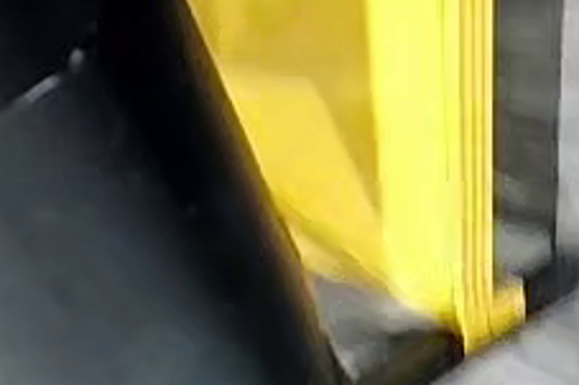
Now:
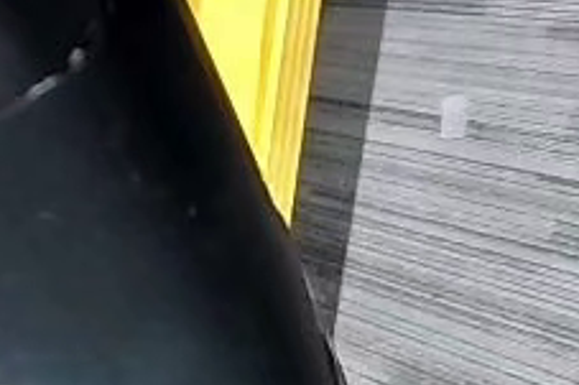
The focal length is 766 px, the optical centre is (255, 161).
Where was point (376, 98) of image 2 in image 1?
out of view
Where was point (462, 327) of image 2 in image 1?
out of view
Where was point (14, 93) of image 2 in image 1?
on the gripper
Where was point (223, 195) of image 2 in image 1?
on the gripper
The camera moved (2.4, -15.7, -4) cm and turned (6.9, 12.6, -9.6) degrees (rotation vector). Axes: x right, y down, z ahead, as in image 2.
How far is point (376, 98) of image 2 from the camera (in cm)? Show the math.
Same point in image 1: out of view, so can't triangulate
Estimated depth ≈ 77.9 cm
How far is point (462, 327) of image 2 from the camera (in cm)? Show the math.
Same point in image 1: out of view, so can't triangulate
Estimated depth ≈ 73.6 cm
